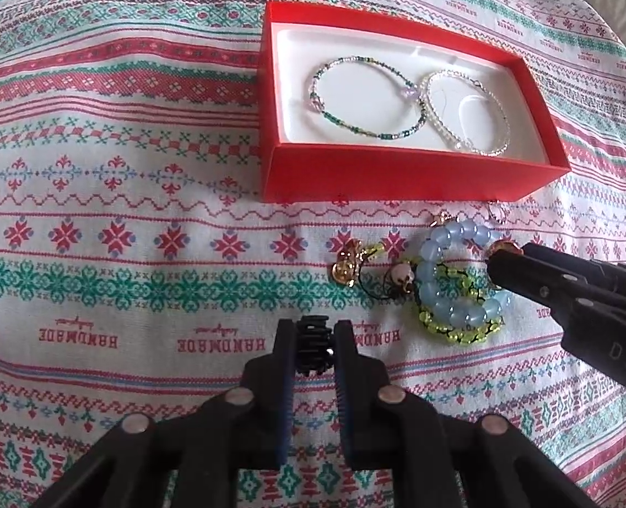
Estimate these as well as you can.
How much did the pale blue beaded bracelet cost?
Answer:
I can't tell the bracelet's price from the photo.
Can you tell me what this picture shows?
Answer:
Black gripper jaws reach over a patterned cloth where a red box holds two beaded bracelets, with more beaded jewellery lying beside it and another black gripper-like device coming in from the right.
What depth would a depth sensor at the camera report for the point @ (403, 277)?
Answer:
17.1 cm
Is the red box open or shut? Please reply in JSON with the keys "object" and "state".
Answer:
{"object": "red box", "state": "open"}
